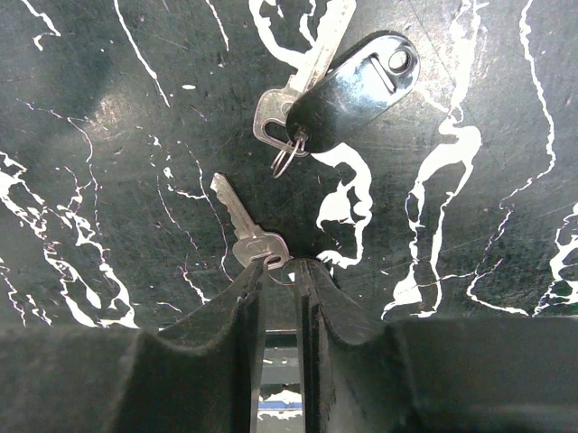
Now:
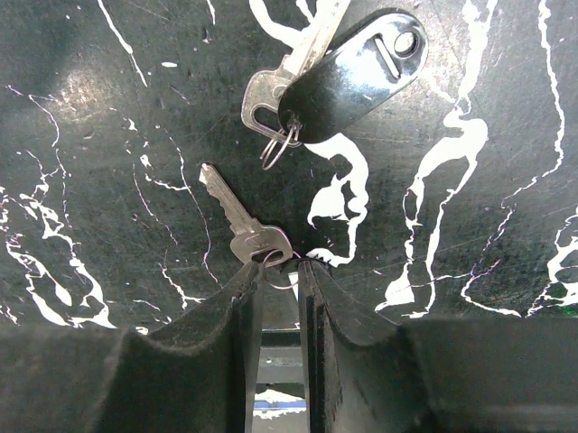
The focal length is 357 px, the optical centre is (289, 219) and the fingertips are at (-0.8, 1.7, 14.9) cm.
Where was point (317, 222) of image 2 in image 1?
[325, 225]
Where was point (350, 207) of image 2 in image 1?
[356, 210]
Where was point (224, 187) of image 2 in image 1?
[232, 194]
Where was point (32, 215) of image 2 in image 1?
[67, 224]
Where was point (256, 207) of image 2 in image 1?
[268, 212]
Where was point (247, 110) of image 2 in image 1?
[258, 125]
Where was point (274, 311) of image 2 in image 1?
[287, 312]
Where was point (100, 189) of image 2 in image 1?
[128, 200]
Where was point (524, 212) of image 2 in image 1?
[522, 212]
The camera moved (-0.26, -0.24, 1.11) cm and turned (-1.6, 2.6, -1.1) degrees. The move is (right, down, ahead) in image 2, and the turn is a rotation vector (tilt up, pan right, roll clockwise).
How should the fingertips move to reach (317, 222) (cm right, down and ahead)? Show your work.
In image 1: (325, 225)
Lens distortion: small
Without the rotation = (325, 225) rotated by (1.6, -2.6, 1.1) degrees = (309, 216)
Disparity in x = 309 - 317 = -8 px, too small to triangulate
Depth: about 14.2 cm
Right of the camera = (x - centre x) * depth / focal length = (317 - 289) * 14.2 / 357 = 1.1 cm
Down from the camera = (y - centre y) * depth / focal length = (222 - 219) * 14.2 / 357 = 0.1 cm
Offset = (right, down, depth) - fingertips = (1.1, 0.1, 14.2) - (-0.8, 1.7, 14.9) = (1.9, -1.6, -0.7) cm
Between the fingers? maybe
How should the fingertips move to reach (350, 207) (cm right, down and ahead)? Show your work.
In image 1: (356, 210)
Lens distortion: small, but the parallax is too slight for a reliable depth
Depth: about 13.7 cm
Right of the camera = (x - centre x) * depth / focal length = (350 - 289) * 13.7 / 357 = 2.3 cm
Down from the camera = (y - centre y) * depth / focal length = (207 - 219) * 13.7 / 357 = -0.5 cm
Offset = (right, down, depth) - fingertips = (2.3, -0.5, 13.7) - (-0.8, 1.7, 14.9) = (3.1, -2.2, -1.2) cm
Between the fingers? no
